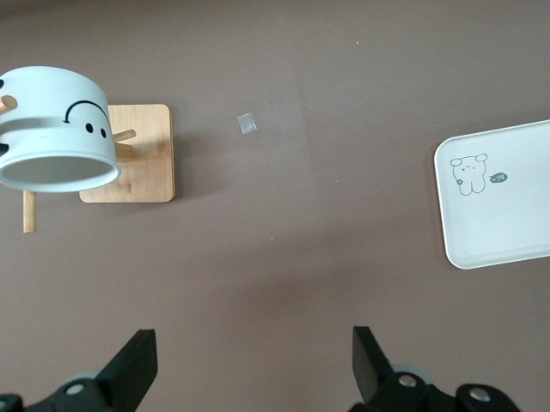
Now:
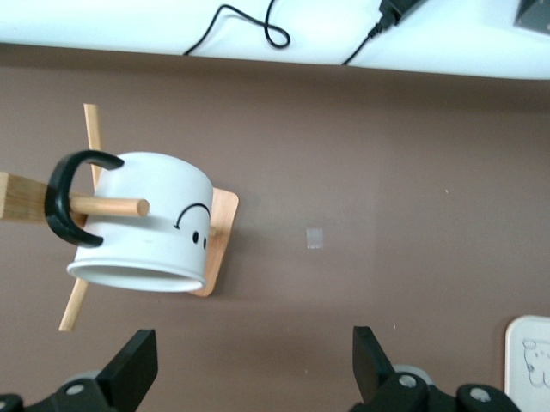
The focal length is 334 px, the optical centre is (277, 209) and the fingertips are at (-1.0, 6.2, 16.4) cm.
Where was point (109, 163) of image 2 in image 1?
out of view
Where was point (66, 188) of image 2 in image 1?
out of view
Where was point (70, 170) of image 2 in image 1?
out of view
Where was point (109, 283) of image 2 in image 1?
[49, 190]
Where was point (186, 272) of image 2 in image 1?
[87, 154]
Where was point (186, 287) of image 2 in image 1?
[111, 178]
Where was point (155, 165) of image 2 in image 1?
[31, 75]
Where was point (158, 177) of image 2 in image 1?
[36, 84]
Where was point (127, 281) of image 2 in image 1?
[63, 186]
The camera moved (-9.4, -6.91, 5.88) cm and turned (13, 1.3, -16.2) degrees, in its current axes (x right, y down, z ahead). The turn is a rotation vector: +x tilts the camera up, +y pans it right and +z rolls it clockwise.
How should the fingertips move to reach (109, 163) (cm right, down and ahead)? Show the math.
Match in image 1: out of view, so can't triangulate
Depth ~ 22.5 cm
Right of the camera = (x - centre x) * depth / focal length = (109 - 277) * 22.5 / 334 = -11.3 cm
Down from the camera = (y - centre y) * depth / focal length = (163 - 209) * 22.5 / 334 = -3.1 cm
From the fingertips = (right, down, depth) - fingertips = (-11.3, -3.1, 22.5) - (-1.0, 6.2, 16.4) = (-10.3, -9.3, 6.1) cm
Would the fingertips close on that exact spot? no
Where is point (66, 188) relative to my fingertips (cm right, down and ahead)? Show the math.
Match in image 1: out of view, so can't triangulate
Depth ~ 19.4 cm
Right of the camera = (x - centre x) * depth / focal length = (66 - 277) * 19.4 / 334 = -12.3 cm
Down from the camera = (y - centre y) * depth / focal length = (188 - 209) * 19.4 / 334 = -1.2 cm
From the fingertips = (right, down, depth) - fingertips = (-12.3, -1.2, 19.4) - (-1.0, 6.2, 16.4) = (-11.3, -7.4, 3.0) cm
Would the fingertips close on that exact spot? no
